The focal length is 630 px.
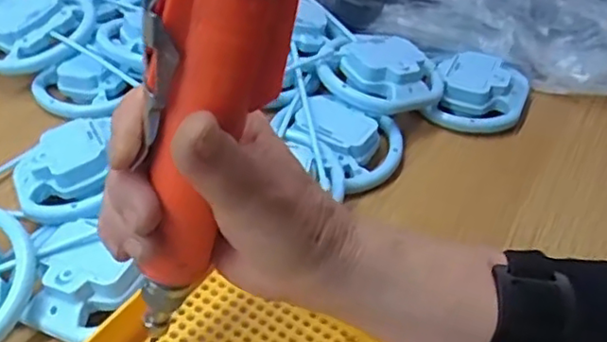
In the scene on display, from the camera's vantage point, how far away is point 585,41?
0.564 meters

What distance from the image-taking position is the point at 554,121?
55.2cm

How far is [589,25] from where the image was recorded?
565 mm

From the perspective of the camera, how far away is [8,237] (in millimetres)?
376

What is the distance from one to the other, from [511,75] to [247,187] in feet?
1.276

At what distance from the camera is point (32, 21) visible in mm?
528

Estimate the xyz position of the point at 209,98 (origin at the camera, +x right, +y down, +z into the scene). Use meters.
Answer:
(-0.034, -0.026, 0.225)

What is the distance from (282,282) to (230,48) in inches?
4.55

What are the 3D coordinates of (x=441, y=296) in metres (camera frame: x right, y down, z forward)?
(0.062, 0.056, 0.282)

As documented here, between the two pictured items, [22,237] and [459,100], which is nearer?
[22,237]

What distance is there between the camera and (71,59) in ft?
1.729

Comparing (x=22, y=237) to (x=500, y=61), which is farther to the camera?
(x=500, y=61)

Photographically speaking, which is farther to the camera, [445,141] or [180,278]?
[445,141]

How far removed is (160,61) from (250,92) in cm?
3.4

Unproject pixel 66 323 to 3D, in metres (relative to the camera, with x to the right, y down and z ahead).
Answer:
(-0.135, 0.087, 0.358)

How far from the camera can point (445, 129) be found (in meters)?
0.526

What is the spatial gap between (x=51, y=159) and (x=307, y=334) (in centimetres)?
21.4

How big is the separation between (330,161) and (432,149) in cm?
10.9

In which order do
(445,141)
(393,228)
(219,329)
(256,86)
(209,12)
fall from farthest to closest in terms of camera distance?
1. (445,141)
2. (219,329)
3. (393,228)
4. (256,86)
5. (209,12)

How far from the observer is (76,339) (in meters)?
0.355

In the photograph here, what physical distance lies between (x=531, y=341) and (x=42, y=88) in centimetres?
43.5

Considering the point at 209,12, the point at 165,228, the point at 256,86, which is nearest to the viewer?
the point at 209,12

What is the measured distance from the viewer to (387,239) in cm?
28.6
